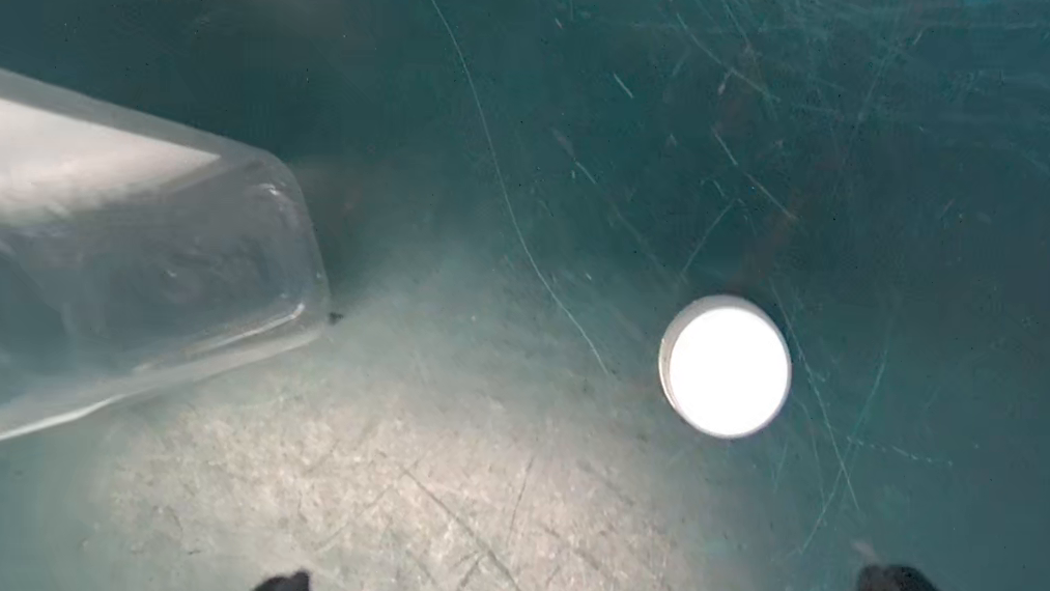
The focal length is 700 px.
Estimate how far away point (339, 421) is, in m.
0.23
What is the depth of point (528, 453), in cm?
22.9
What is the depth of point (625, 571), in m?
0.23
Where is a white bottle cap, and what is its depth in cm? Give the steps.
Position in the image: (722, 358)
Opposite edges: (676, 409), (774, 325)
Apparent size = sqrt((774 - 676)**2 + (409 - 325)**2) = 129 px
Physical size ~ 3.9 cm
Depth = focal length * physical size / apparent size = 700 * 3.9 / 129 = 21.2 cm
